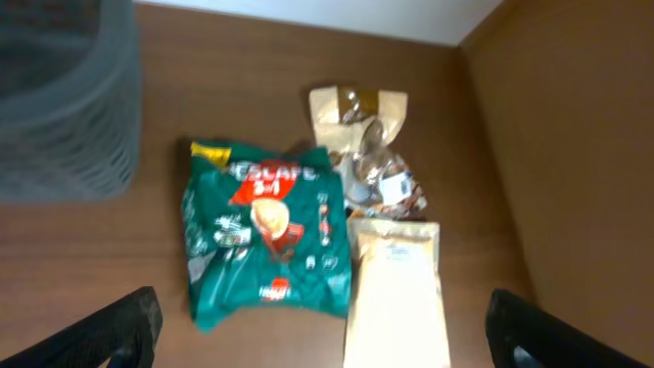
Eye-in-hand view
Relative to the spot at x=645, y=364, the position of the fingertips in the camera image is higher.
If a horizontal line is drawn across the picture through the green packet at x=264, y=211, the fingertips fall below it.
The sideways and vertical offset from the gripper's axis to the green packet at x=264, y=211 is 7.6 cm left and 13.1 cm down.
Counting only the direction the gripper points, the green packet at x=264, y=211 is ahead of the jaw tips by 28.7 cm.
